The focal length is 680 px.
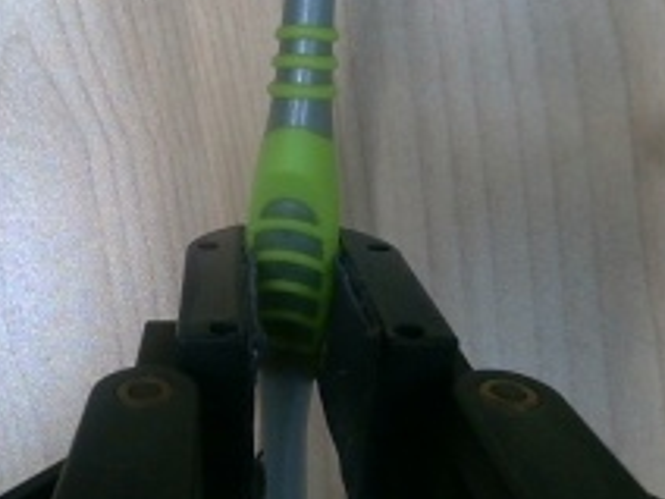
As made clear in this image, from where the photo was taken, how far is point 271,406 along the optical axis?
10.0cm

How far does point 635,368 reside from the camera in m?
0.156

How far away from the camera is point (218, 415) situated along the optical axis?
7.7cm

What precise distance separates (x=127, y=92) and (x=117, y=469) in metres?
0.087

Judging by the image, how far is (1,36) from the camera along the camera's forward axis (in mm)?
121

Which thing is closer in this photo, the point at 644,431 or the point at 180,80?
the point at 180,80

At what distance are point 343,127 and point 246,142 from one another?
0.063 feet

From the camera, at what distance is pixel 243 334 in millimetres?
77

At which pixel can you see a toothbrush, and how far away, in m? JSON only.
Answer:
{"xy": [296, 224], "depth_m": 0.094}

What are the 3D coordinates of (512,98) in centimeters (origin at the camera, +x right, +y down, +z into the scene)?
(3.4, -2.9, 14.1)

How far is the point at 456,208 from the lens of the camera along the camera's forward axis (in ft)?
0.469

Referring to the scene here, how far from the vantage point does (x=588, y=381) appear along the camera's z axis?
0.507ft

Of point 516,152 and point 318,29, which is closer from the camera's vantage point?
point 318,29

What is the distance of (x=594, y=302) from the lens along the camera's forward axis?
0.498ft

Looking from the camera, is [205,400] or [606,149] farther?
[606,149]

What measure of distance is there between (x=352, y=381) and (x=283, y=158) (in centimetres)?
3.1

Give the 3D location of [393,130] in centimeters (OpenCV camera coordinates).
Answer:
(1.1, -2.3, 13.8)

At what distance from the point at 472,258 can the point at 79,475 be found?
0.336 feet
